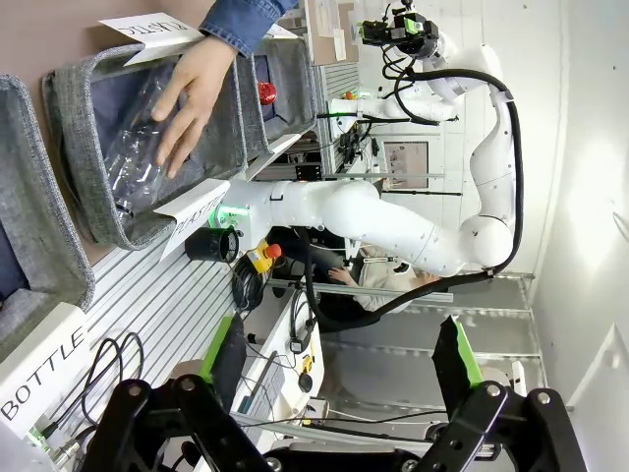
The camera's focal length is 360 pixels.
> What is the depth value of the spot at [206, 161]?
Approximately 0.58 meters.
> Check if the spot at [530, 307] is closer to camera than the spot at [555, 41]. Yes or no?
No.
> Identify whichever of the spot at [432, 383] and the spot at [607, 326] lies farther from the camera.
The spot at [432, 383].
